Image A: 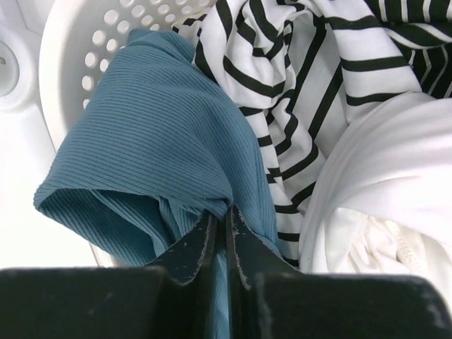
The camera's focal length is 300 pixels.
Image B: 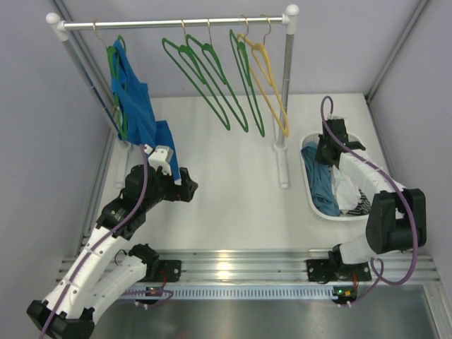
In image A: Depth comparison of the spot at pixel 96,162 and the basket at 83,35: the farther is the basket at 83,35.
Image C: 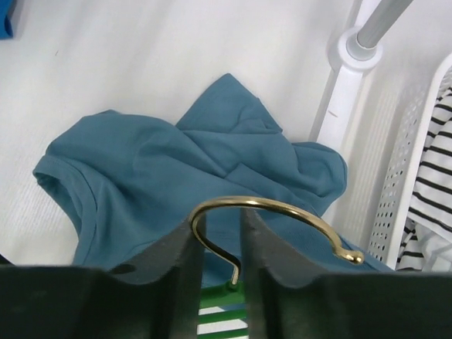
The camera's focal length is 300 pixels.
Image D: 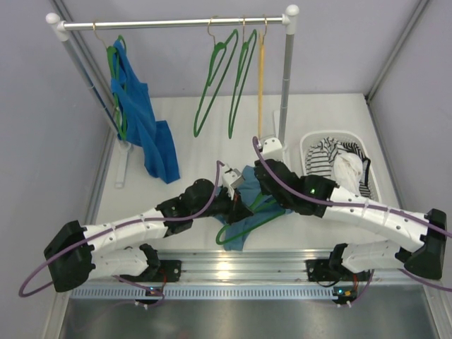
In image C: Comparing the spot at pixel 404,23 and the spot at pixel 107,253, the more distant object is the spot at pixel 404,23.
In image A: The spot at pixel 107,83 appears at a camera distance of 129 mm.
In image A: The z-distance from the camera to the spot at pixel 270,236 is 149 mm.
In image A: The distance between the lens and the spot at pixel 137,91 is 124 mm.
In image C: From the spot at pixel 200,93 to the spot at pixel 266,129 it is 93 mm.
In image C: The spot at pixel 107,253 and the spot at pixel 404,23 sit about 467 mm from each other.
